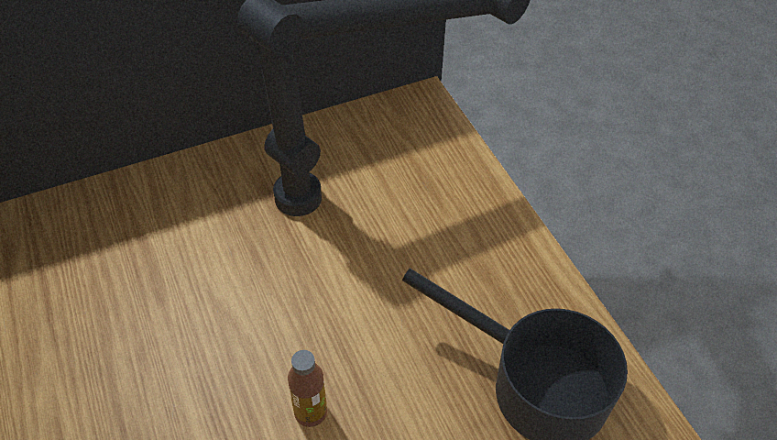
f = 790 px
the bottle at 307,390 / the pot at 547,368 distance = 0.37 m
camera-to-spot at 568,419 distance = 1.02 m
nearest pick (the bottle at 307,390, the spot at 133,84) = the bottle at 307,390
